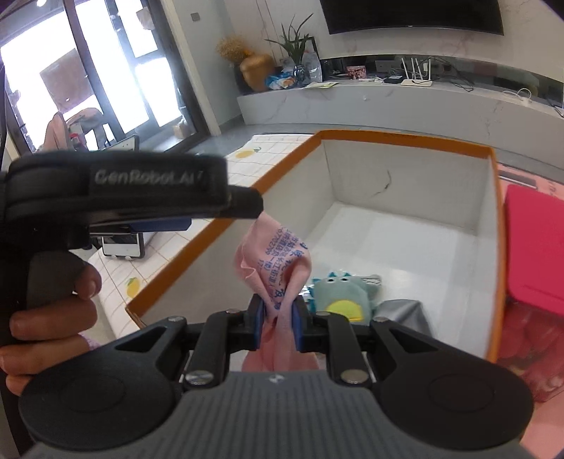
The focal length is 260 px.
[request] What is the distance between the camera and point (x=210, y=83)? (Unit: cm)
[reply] 213.3 centimetres
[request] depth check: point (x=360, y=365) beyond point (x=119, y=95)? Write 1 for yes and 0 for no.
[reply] 0
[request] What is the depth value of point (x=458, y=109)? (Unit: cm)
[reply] 109.6 centimetres
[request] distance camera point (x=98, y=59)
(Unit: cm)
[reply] 194.2 centimetres
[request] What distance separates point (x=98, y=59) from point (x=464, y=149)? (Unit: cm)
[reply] 342.5 centimetres
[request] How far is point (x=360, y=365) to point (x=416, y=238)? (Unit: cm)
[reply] 25.7 centimetres
